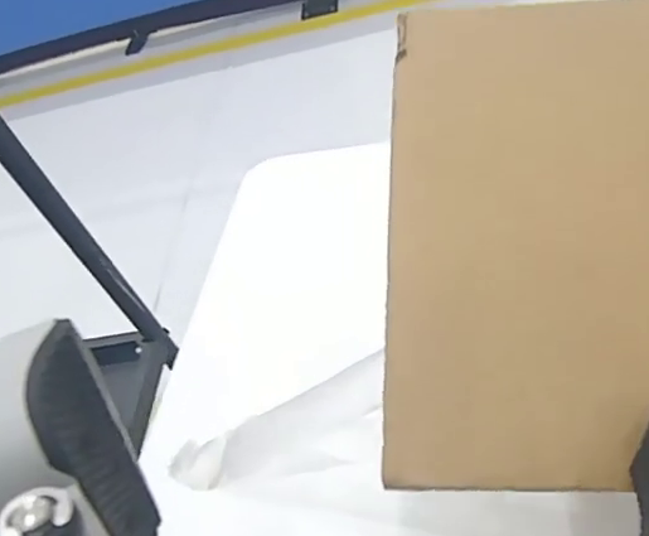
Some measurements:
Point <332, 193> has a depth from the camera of 50.4 centimeters.
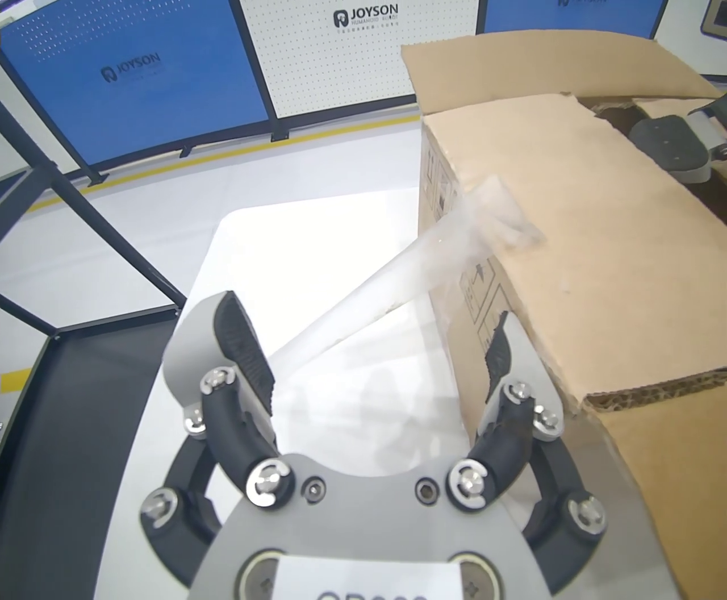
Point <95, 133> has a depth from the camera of 182.5 centimeters.
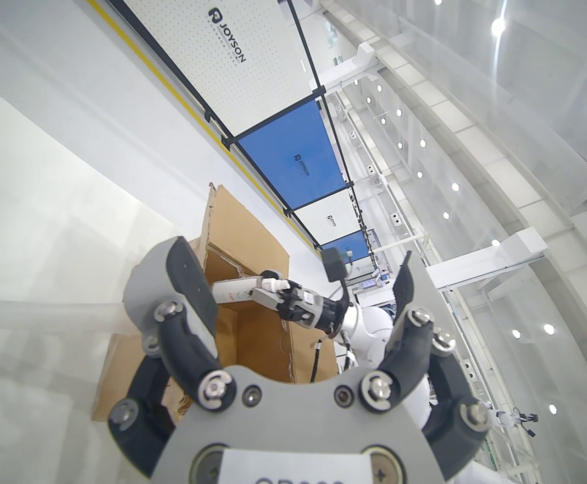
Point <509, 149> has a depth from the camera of 438.0 centimeters.
